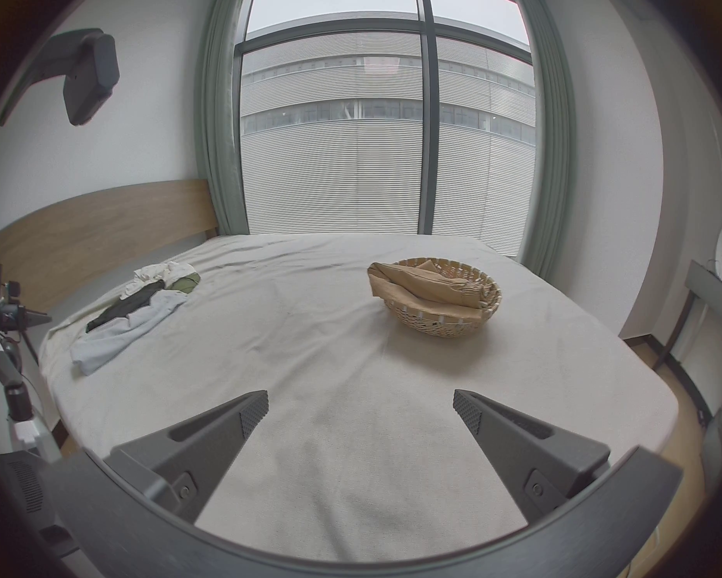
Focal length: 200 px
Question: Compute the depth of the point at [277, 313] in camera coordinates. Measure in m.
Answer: It's 0.460 m away.

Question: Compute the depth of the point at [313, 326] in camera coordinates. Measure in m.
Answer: It's 0.417 m away.

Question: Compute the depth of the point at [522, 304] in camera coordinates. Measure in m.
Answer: It's 0.487 m away.

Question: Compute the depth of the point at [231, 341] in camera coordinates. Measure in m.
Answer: It's 0.370 m away.

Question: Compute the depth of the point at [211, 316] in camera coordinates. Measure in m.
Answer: It's 0.446 m away.

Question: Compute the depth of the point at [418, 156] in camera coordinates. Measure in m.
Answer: It's 1.238 m away.

